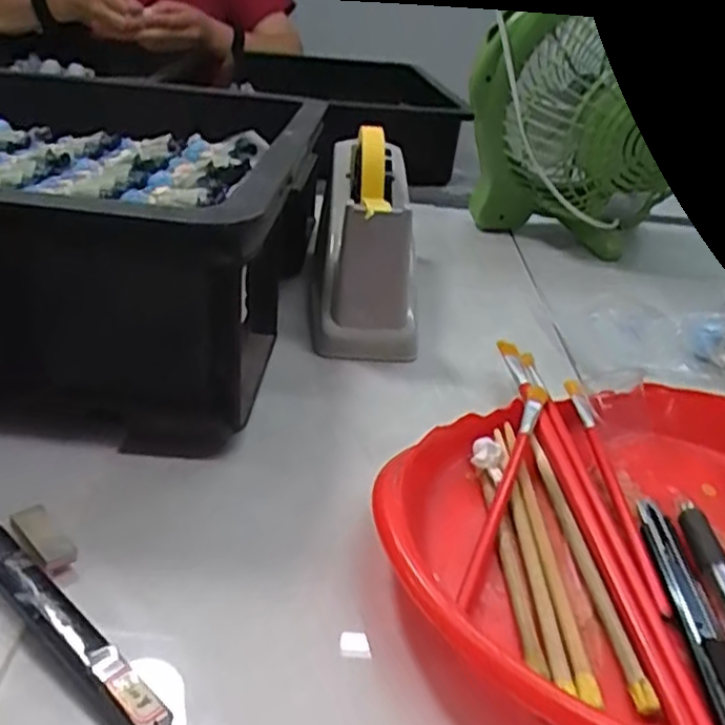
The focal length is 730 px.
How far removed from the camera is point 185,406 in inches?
14.62

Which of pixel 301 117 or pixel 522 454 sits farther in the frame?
pixel 301 117

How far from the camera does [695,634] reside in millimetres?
279

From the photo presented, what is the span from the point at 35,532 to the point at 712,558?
28.5 cm

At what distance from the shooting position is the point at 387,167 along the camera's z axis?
1.741 ft

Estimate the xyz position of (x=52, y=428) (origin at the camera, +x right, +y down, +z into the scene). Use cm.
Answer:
(-15.9, 3.4, 37.4)

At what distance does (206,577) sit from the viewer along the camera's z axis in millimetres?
300

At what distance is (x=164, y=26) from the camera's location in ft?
3.574

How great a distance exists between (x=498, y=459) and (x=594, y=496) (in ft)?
0.161

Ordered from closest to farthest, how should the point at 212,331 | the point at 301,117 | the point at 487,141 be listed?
the point at 212,331, the point at 301,117, the point at 487,141

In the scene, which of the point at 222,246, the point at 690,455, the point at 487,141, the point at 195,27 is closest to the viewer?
the point at 222,246

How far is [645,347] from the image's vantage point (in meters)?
0.490

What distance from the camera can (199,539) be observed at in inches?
12.66

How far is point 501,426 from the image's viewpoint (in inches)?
15.87

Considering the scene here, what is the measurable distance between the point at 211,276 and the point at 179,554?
0.125m

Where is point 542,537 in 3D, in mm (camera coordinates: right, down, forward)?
(81, 79, 327)

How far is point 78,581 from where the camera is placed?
0.293 m

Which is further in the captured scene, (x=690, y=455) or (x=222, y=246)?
(x=690, y=455)

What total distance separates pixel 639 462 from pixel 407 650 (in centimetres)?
18.5

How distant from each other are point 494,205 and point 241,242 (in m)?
0.470

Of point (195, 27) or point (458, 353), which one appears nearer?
point (458, 353)

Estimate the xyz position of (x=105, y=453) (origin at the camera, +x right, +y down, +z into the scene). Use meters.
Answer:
(-0.130, 0.046, 0.367)

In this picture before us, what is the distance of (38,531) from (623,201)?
57.0cm
